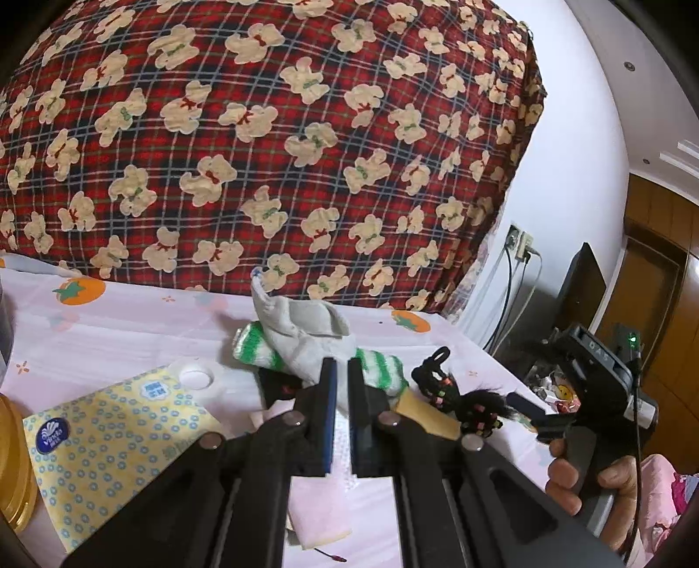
Please report the distance between the lens and the point at (178, 444). In centimetres, please. 10.8 cm
I'm trying to figure out if the point at (529, 460) or the point at (305, 458) is closer to the camera. Which? The point at (305, 458)
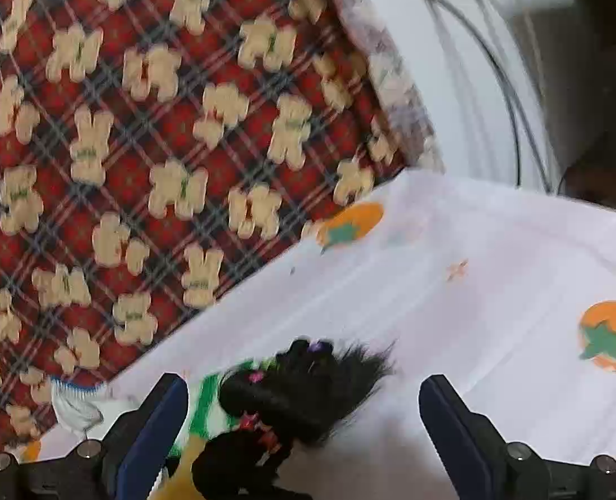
Please report the distance between the lens and the point at (237, 123). In centimetres, please. 38.0 cm
I'm trying to figure out if the point at (493, 239) or the point at (443, 235) is closer to the camera. Which? The point at (493, 239)
